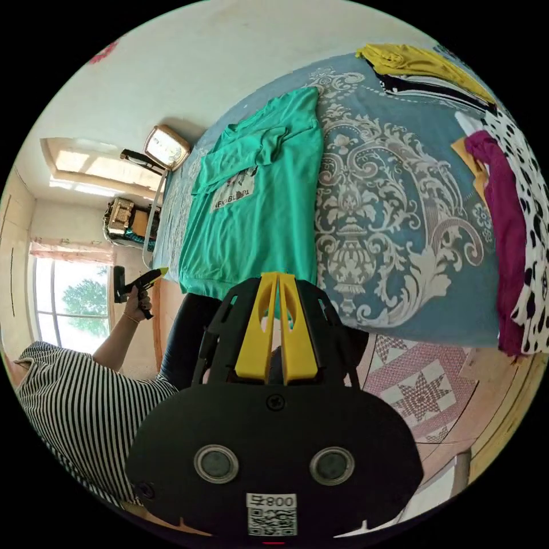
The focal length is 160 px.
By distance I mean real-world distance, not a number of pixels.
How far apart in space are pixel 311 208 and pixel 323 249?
0.088 meters

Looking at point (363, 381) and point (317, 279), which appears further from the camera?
point (363, 381)

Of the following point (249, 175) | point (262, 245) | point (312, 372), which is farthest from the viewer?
point (249, 175)

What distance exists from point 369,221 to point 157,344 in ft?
14.609

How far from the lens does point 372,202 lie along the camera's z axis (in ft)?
0.762

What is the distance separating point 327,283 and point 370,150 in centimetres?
29.2

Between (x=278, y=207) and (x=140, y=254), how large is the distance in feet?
12.391

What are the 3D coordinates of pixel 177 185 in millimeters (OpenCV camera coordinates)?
(-810, -770, 1031)

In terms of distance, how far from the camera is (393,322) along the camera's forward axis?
0.209 m

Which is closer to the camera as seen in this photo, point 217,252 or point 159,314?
point 217,252

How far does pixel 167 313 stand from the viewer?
279.7 cm

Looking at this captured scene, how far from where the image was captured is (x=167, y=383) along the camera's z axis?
43.0 cm

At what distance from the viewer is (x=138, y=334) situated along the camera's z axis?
2.730m

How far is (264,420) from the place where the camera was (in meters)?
0.040

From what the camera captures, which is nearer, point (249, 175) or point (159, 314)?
point (249, 175)

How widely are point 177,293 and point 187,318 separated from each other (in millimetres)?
2347

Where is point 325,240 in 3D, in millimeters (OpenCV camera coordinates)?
(91, -73, 285)

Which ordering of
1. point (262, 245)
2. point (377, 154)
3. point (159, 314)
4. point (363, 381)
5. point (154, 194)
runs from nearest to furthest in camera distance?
1. point (377, 154)
2. point (262, 245)
3. point (363, 381)
4. point (154, 194)
5. point (159, 314)

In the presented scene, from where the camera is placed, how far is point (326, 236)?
0.937 ft

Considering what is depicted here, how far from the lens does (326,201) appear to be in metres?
0.288

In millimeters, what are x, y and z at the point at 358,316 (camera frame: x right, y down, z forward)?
(138, 62, 246)

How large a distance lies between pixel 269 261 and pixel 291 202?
0.142 metres

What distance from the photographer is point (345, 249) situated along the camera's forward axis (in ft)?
0.859
